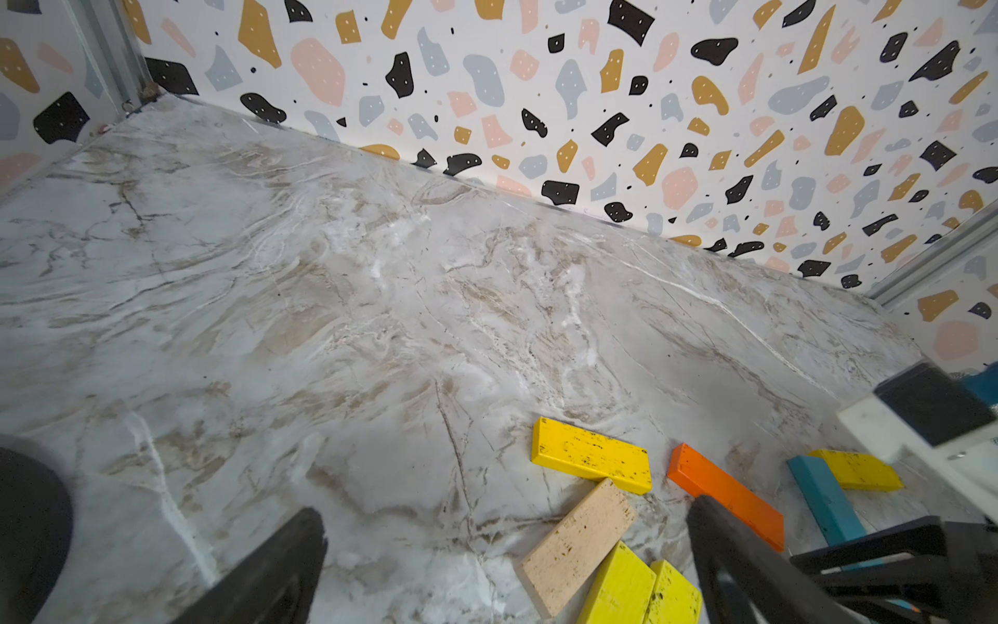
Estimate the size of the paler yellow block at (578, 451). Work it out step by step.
True span ≈ 9.3 cm
Endpoints: (532, 438), (650, 473)
Span in pixels = √((650 − 532)² + (473 − 438)²) = 123 px
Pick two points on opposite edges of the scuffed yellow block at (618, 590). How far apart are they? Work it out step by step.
True span ≈ 3.6 cm
Endpoints: (594, 580), (648, 603)
Span in pixels = √((648 − 594)² + (603 − 580)²) = 59 px
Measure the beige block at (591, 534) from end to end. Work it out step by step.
True span ≈ 9.0 cm
Endpoints: (530, 596), (626, 500)
Span in pixels = √((626 − 530)² + (596 − 500)²) = 136 px
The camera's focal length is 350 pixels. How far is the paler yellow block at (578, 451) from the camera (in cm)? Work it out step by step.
Depth = focal length × true span ÷ span in pixels = 350 × 9.3 ÷ 123 = 26.5 cm
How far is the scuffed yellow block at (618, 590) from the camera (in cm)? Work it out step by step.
Depth = focal length × true span ÷ span in pixels = 350 × 3.6 ÷ 59 = 21.4 cm
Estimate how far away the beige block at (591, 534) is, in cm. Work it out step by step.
Depth = focal length × true span ÷ span in pixels = 350 × 9.0 ÷ 136 = 23.2 cm
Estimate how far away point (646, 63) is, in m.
0.403
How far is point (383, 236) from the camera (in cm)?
35.0
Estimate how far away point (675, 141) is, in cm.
46.4
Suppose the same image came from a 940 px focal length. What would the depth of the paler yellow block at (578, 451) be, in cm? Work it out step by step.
Depth = focal length × true span ÷ span in pixels = 940 × 9.3 ÷ 123 = 71.1 cm
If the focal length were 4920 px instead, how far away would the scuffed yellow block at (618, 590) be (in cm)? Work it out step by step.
Depth = focal length × true span ÷ span in pixels = 4920 × 3.6 ÷ 59 = 300.2 cm
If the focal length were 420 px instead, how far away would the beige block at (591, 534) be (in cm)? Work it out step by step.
Depth = focal length × true span ÷ span in pixels = 420 × 9.0 ÷ 136 = 27.8 cm
